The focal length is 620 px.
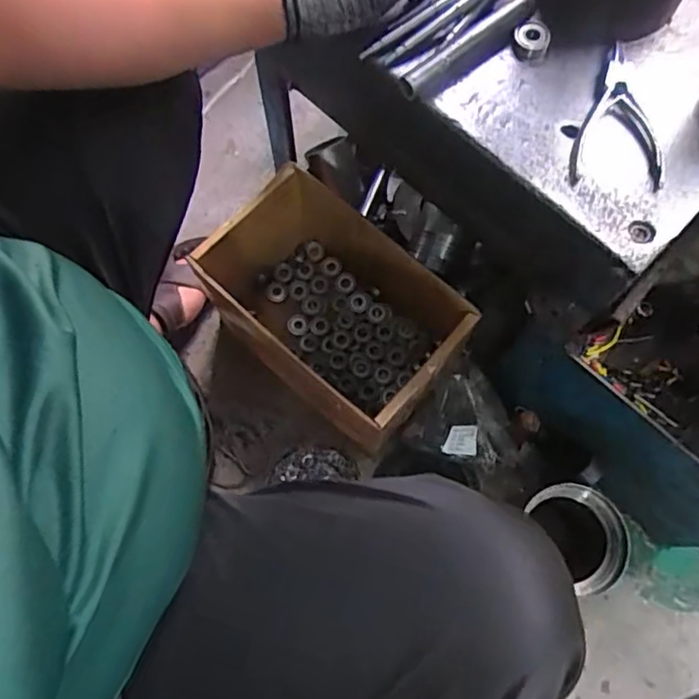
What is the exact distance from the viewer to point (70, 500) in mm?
329

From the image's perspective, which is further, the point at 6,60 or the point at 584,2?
the point at 584,2

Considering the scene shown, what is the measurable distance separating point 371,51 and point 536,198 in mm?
192

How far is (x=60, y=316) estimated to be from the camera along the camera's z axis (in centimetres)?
36.8

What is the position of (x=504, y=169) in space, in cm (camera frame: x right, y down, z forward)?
(12.8, -14.8, 51.2)

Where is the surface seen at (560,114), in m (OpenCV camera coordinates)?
(0.176, -0.196, 0.518)

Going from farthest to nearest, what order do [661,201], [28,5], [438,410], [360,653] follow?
[438,410]
[661,201]
[28,5]
[360,653]

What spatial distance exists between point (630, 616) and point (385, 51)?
76.1 centimetres

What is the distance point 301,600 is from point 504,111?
0.414 meters

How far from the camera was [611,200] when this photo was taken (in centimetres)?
49.6

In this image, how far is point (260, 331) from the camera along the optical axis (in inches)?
28.77

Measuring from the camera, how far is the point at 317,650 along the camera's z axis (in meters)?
0.366

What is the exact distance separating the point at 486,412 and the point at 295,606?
0.464 metres

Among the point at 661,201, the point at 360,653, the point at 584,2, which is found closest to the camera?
the point at 360,653

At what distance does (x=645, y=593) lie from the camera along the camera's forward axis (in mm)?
833

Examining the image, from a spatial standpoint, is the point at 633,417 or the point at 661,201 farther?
the point at 633,417

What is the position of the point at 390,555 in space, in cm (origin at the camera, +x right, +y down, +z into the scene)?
(2.4, 12.4, 37.2)

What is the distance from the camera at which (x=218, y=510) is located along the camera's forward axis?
1.560ft

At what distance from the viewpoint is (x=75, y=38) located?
0.436 metres

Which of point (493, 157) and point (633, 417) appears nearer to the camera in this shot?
point (493, 157)

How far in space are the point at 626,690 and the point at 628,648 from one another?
0.162 ft

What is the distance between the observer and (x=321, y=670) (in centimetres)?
36.2

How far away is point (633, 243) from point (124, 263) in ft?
1.409
